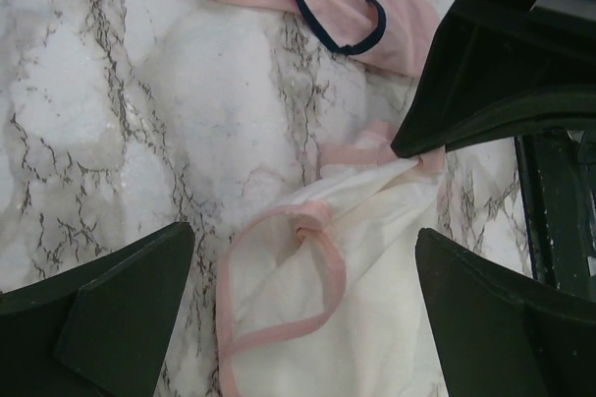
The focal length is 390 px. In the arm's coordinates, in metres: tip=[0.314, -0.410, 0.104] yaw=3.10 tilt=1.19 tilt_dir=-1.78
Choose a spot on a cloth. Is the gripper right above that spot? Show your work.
Cloth: at (317, 294)
Going straight down, the gripper lands at: (263, 255)
Error right in the picture ≈ 0.020 m
Error up in the picture ≈ -0.020 m
Picture right, in the arm's axes = (cos(yaw), sin(yaw)) = (cos(3.10), sin(3.10)) = (-0.999, 0.042)
Picture up, in the arm's axes = (-sin(yaw), cos(yaw)) = (-0.042, -0.999)
Move = error right × picture right + error up × picture up = 0.020 × (-0.999, 0.042) + (-0.020) × (-0.042, -0.999) = (-0.019, 0.021) m
Target = tip + move = (0.314, -0.410) + (-0.019, 0.021) = (0.295, -0.389) m
Distance to move = √((-0.019)² + 0.021²) = 0.028 m
Lined up (within 0.02 m)? 0.028 ≥ 0.02, so no
